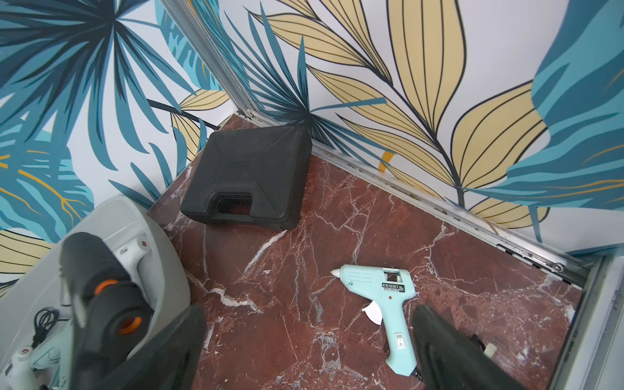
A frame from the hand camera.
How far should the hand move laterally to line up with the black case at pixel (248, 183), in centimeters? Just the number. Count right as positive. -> -11
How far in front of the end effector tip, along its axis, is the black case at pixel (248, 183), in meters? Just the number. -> 0.30
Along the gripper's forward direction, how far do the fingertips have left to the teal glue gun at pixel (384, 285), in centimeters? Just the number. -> 15
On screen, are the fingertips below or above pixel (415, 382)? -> above
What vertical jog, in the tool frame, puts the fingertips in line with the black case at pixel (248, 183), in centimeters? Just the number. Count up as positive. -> -8
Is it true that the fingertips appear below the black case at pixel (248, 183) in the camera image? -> yes
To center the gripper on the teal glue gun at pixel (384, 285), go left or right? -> right
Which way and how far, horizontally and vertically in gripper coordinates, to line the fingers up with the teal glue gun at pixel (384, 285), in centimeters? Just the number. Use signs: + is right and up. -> (10, -15)
